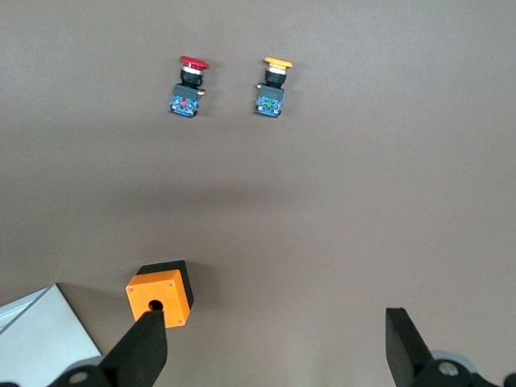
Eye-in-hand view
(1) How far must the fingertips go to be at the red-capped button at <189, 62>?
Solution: I estimate 0.418 metres.
